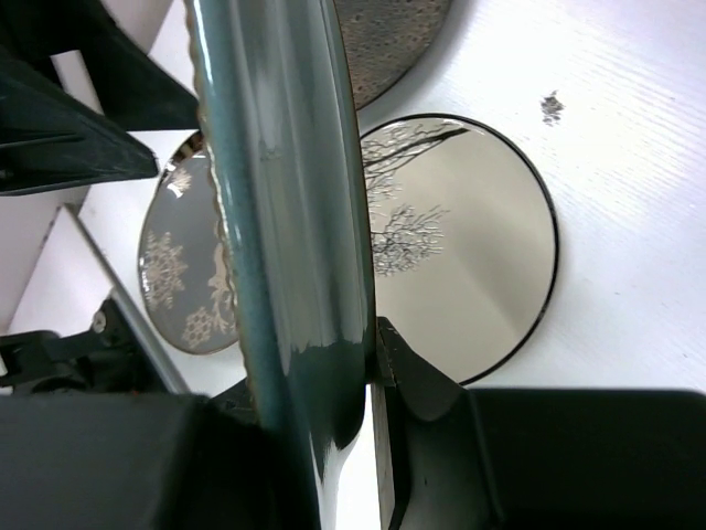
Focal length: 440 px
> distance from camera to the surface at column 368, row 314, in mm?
The surface at column 368, row 314 sits about 109 millimetres away.
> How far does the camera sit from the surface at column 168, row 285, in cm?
The camera is 48.0 centimetres from the surface at column 168, row 285.
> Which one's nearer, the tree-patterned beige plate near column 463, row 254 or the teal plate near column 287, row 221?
The teal plate is the nearer one.
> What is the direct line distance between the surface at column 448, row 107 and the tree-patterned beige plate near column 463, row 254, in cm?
I get 12.0 centimetres.
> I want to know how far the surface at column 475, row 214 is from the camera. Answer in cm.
32.2 centimetres.
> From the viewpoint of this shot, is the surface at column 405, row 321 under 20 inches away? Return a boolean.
true
